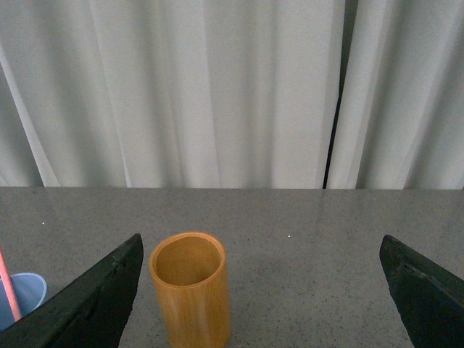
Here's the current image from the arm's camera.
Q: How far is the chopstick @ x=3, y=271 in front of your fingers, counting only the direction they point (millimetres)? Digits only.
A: 116
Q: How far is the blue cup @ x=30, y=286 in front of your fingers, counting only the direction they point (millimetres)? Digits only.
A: 131
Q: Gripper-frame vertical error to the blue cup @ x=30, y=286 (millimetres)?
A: 185 down
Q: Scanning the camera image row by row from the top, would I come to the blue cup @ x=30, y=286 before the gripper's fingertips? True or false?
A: False
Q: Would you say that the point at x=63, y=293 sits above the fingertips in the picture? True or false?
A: False
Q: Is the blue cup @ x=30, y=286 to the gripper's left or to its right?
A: left
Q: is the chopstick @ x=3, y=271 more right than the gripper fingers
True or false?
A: False
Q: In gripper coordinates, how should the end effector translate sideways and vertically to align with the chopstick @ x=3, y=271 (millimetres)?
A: 228 left / 146 down
